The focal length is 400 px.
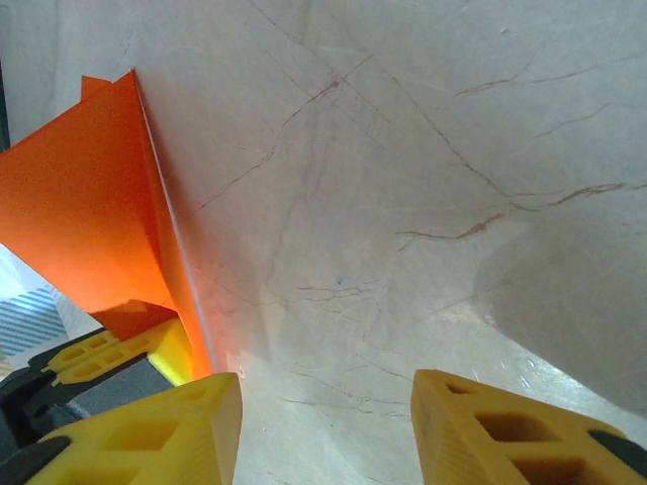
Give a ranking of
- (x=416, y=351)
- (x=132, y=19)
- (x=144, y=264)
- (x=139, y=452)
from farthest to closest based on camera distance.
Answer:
(x=144, y=264) → (x=132, y=19) → (x=416, y=351) → (x=139, y=452)

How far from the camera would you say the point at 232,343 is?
0.208 m

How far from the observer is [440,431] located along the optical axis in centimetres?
7.2

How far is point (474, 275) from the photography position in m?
0.099

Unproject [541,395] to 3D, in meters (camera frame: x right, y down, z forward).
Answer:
(0.055, 0.038, 0.097)

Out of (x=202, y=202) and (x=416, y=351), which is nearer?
(x=416, y=351)

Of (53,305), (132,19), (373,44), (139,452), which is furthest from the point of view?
(53,305)

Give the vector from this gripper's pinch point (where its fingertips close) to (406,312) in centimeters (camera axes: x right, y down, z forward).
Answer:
(2.5, -1.5, 2.6)

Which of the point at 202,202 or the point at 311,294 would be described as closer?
the point at 311,294

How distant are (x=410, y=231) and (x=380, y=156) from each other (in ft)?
0.072

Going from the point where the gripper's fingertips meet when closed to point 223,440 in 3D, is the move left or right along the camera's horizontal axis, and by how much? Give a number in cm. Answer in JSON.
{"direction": "left", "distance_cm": 2.1}

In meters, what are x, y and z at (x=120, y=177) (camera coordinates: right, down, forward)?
(-0.091, -0.031, 0.182)

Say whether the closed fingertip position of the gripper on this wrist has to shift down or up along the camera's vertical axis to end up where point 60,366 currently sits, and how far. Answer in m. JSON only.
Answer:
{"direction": "down", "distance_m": 0.021}

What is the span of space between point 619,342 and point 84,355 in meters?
0.206

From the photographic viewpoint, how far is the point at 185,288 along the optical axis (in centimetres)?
21.5

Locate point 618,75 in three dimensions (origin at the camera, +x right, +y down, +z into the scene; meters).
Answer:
(0.051, -0.029, 0.068)

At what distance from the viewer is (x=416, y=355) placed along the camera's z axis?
122 mm

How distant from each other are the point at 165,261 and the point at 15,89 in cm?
25.9

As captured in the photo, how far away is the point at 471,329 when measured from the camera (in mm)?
105

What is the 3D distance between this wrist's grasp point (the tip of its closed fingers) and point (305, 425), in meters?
0.104

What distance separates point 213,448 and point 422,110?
0.279 feet

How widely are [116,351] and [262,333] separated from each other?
0.235ft

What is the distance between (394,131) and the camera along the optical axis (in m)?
0.101

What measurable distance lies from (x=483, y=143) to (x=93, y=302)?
0.179m

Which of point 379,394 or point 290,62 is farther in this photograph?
point 379,394

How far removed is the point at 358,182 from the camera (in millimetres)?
114

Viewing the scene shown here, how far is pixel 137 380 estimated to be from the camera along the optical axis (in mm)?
176
